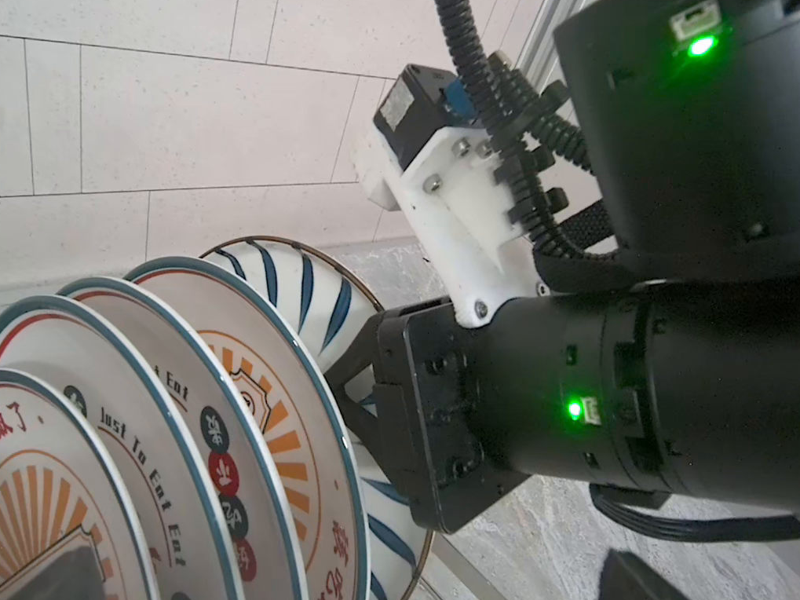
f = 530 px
Q: Is the plates @ (x=76, y=468) neither right of the centre nor in the exact middle of the photo?
Options: no | yes
A: yes
Q: Which way should the camera pan to push the plates @ (x=76, y=468) out of the frame as quickly as possible: left or right?
Options: right | left
A: right
